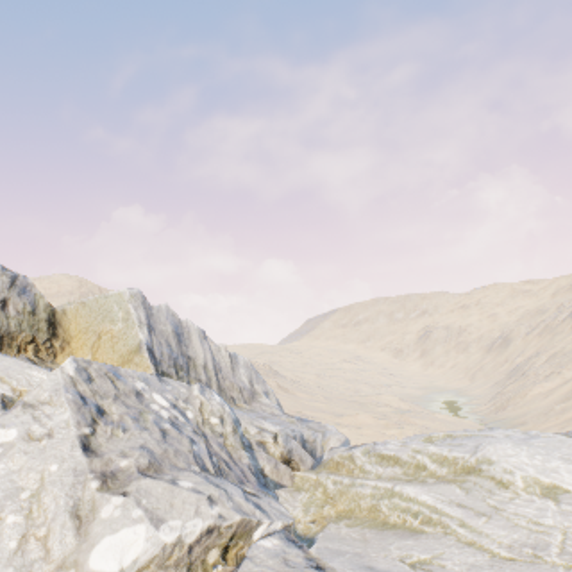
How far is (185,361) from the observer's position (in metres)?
21.0

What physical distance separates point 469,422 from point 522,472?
59849 millimetres

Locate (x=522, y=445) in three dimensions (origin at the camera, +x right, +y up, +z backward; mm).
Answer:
(5264, -3752, -13427)

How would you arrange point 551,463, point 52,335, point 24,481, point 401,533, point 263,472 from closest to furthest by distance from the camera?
point 24,481 → point 401,533 → point 551,463 → point 263,472 → point 52,335

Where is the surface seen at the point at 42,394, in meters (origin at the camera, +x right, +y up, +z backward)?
(-4.15, -1.87, -9.07)

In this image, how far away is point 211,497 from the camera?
7811 mm

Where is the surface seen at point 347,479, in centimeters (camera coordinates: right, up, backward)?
(152, -512, -1462)

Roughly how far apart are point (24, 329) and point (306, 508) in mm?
10635

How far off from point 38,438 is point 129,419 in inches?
75.5

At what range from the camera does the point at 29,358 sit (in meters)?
16.3

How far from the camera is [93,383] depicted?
33.2 feet

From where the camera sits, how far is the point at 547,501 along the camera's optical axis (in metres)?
11.1

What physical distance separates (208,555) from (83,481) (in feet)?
6.68

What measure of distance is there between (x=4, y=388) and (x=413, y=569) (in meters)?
9.93

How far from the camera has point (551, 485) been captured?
1152 centimetres

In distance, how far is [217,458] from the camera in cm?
1230

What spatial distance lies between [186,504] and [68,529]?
5.11ft

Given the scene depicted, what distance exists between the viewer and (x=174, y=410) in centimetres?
1243

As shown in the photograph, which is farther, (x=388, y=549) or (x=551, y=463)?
(x=551, y=463)

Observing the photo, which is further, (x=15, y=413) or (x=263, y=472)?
(x=263, y=472)

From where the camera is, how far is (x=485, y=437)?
15.1 m

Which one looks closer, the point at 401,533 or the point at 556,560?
the point at 556,560

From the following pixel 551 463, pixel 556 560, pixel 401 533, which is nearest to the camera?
pixel 556 560
